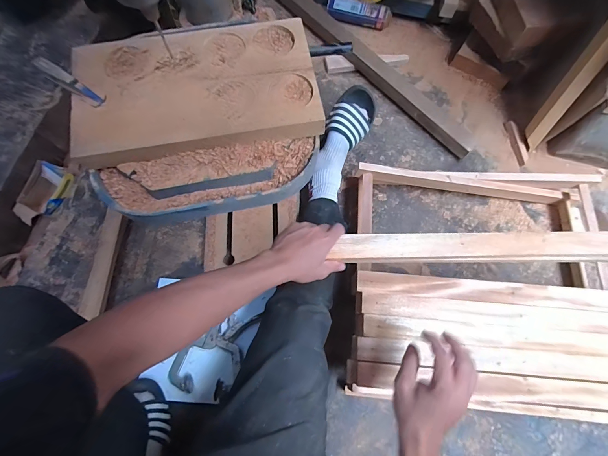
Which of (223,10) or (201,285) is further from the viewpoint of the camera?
(223,10)

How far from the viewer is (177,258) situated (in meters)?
0.789

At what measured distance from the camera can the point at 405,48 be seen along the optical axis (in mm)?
1077

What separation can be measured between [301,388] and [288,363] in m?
0.042

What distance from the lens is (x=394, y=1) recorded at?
104.3 cm

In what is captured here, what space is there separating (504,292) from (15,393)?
2.326 feet

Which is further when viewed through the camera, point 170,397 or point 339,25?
point 339,25

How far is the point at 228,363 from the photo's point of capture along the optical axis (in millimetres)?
685

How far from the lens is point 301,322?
529 mm

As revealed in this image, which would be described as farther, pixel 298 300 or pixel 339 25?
pixel 339 25

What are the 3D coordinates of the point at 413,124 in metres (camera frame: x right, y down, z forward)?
(0.332, -0.316, 0.933)

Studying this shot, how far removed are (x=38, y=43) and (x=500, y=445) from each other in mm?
1787

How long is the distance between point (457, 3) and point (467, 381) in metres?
1.109

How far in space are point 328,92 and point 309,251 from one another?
0.735 meters

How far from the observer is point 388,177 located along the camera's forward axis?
76.4 cm

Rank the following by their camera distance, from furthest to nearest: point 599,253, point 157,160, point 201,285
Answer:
point 599,253 → point 201,285 → point 157,160

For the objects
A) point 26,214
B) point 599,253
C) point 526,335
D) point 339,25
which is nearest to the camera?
point 599,253

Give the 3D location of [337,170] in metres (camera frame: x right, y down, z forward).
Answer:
(0.084, -0.143, 0.765)

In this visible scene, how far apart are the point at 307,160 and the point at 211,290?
187mm

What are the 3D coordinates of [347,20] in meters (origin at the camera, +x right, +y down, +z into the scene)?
(0.151, -0.727, 1.074)

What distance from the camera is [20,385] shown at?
0.224m

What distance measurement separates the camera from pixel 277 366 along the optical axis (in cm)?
48.9

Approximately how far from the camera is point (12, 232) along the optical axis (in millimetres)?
889
